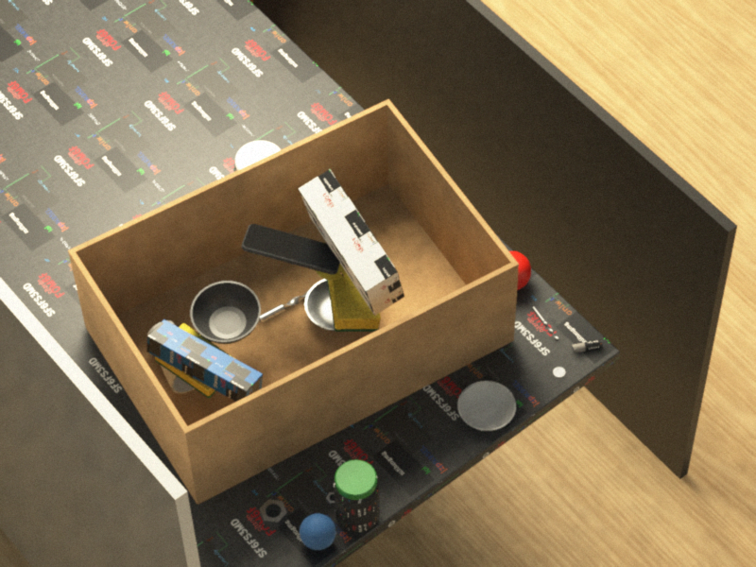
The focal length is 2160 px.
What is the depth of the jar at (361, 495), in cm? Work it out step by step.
True size ≈ 6.7 cm
Edges: (335, 497), (378, 495)
Size in the image = √((378 - 335)² + (497 - 495)²) = 43 px
Distance from the camera = focal length · true size / size in the image = 2160 · 6.7 / 43 = 336.6 cm
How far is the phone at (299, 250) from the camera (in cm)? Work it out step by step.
True size ≈ 16.0 cm
Edges: (245, 236), (340, 262)
Size in the image = √((340 - 245)² + (262 - 236)²) = 98 px
Distance from the camera = focal length · true size / size in the image = 2160 · 16.0 / 98 = 352.7 cm
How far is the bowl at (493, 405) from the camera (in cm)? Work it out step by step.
True size ≈ 9.4 cm
Edges: (457, 405), (515, 405)
Size in the image = 515 - 457 = 58 px
Distance from the camera = focal length · true size / size in the image = 2160 · 9.4 / 58 = 350.1 cm
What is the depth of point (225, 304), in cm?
356.3
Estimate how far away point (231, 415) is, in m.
3.302
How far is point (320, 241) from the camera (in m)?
3.739
